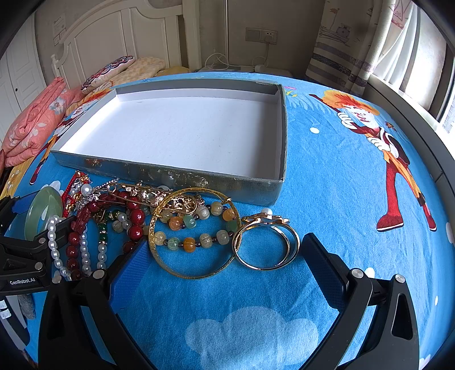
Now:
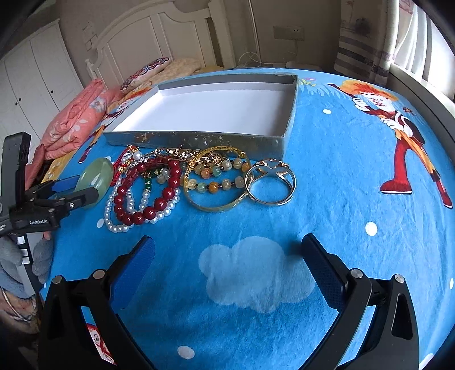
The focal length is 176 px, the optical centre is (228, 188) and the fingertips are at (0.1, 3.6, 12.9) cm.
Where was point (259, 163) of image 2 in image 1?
[252, 220]
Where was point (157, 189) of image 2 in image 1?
[114, 240]
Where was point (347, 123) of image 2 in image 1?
[337, 145]
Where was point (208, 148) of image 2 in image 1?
[176, 188]
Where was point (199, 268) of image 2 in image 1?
[187, 345]
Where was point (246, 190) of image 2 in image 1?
[234, 254]
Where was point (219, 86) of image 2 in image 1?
[187, 92]
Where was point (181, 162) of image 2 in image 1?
[141, 206]
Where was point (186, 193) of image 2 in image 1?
[154, 252]
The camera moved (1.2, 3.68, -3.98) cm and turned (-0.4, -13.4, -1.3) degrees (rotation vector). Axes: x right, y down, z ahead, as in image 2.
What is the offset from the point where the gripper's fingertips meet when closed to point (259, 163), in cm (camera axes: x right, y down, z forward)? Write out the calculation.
Match in image 1: (252, 220)
Lens distortion: small
With the camera's turn undone = (252, 220) rotated by (0.4, 13.4, 1.3) degrees = (295, 222)
Parallax in y = 222 - 163 = 59 px
Pixels from centre = 222 - 188 = 34 px
Depth = (focal length × move down - pixels from centre × move ahead) / parallax = (176 × 3.68 - 34 × (-3.98)) / 59 = (647.68 - (-135.32)) / 59 = 783 / 59 = 13.3 cm
Right of the camera = (x - centre x) × depth / focal length = (259 - 228) × 13.3 / 176 = 2.3 cm
Down from the camera = (y - centre y) × depth / focal length = (163 - 188) × 13.3 / 176 = -1.9 cm
From the fingertips = (right, down, depth) - fingertips = (2.3, -1.9, 13.3) - (0.1, 3.6, 12.9) = (2.2, -5.5, 0.4) cm
Between the fingers? no
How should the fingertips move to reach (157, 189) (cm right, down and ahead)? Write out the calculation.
Match in image 1: (114, 240)
Lens distortion: too large to triangulate
Depth ≈ 17.2 cm
Right of the camera ≈ -7.4 cm
Down from the camera ≈ 0.1 cm
From the fingertips = (right, down, depth) - fingertips = (-7.4, 0.1, 17.2) - (0.1, 3.6, 12.9) = (-7.5, -3.5, 4.3) cm
Between the fingers? no
